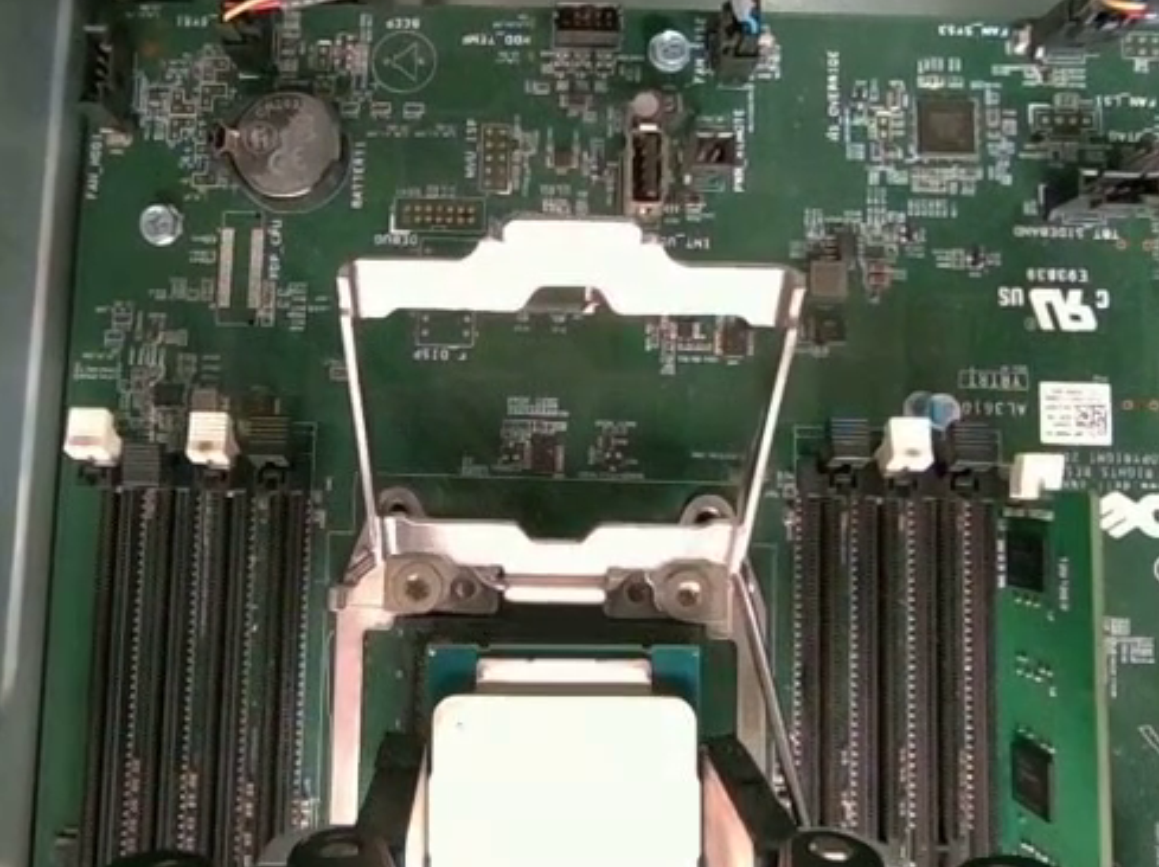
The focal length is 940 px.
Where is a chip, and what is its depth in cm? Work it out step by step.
Pixel: (944, 117)
Opposite edges: (945, 95), (945, 157)
Apparent size = 157 − 95 = 62 px
Physical size ≈ 1.2 cm
Depth = focal length × physical size / apparent size = 940 × 1.2 / 62 = 18.2 cm
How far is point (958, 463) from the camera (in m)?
0.150
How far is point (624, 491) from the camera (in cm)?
16.9
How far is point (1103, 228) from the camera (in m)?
0.172
